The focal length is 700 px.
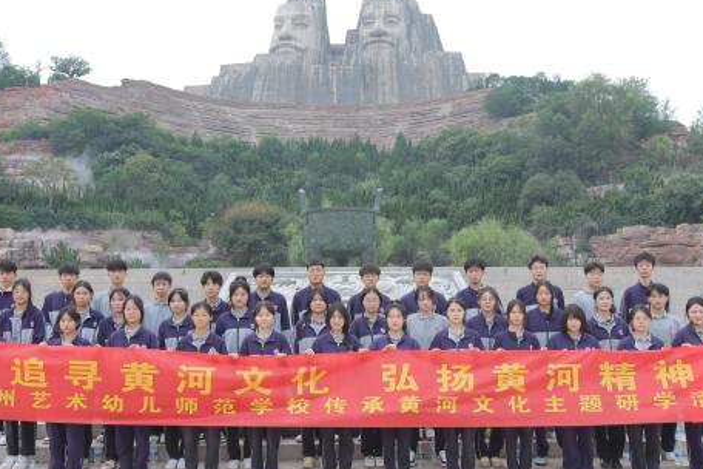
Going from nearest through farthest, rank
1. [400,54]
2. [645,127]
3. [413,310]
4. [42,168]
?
[413,310]
[42,168]
[645,127]
[400,54]

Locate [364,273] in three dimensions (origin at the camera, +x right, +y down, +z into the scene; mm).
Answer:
(107, 323, 5729)

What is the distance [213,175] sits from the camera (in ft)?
126

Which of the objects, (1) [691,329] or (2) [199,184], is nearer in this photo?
(1) [691,329]

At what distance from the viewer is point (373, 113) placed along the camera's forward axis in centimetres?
5016

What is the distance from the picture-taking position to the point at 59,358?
5.01m

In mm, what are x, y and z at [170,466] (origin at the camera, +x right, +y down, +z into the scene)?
(-1334, 1708, 5085)

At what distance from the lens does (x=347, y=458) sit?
481 centimetres

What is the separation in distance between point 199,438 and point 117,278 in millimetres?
1603

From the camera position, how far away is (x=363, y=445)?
521cm

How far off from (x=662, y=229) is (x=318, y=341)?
75.8 feet

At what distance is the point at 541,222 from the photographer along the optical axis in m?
27.0

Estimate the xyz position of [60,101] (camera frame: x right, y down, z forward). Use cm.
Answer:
(-1728, -791, 4217)

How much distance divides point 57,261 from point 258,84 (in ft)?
138

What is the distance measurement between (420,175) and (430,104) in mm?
14309

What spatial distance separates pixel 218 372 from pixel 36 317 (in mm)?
1638

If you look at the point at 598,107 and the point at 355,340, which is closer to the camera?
the point at 355,340

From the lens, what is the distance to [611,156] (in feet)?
118

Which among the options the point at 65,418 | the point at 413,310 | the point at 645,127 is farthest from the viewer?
the point at 645,127

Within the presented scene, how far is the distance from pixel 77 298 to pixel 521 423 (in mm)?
3472

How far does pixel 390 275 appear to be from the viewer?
1056 cm

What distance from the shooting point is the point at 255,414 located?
482 centimetres

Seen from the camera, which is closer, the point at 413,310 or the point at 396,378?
the point at 396,378
